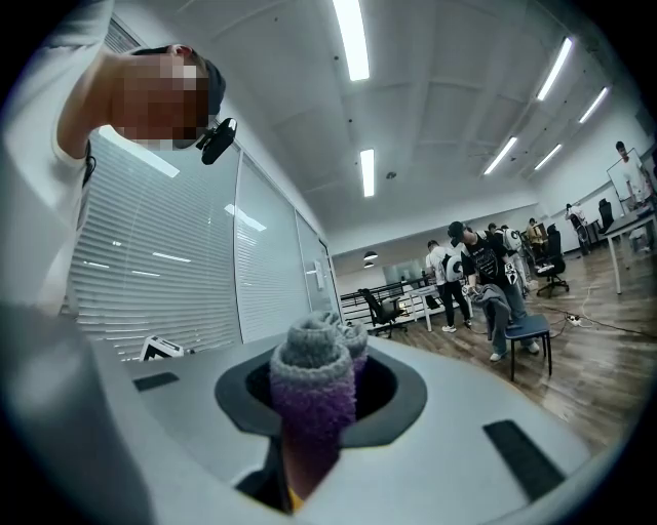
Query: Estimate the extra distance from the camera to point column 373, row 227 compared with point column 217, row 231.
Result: Around 326 cm deeper.
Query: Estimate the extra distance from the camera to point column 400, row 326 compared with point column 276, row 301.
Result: Around 194 cm deeper.
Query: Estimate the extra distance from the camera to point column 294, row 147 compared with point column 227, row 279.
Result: Around 161 cm deeper.
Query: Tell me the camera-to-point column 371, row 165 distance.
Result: Roughly 214 cm from the viewpoint.
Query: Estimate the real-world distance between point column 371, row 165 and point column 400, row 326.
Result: It's about 326 cm.
